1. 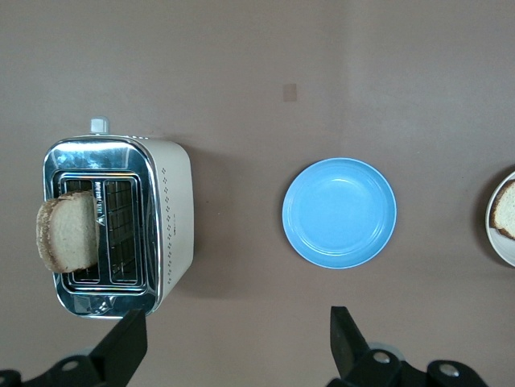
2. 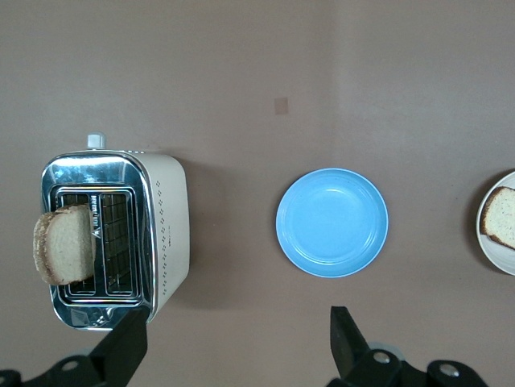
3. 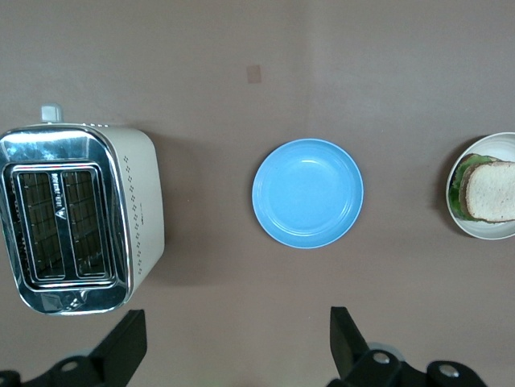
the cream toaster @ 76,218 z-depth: 396 millimetres
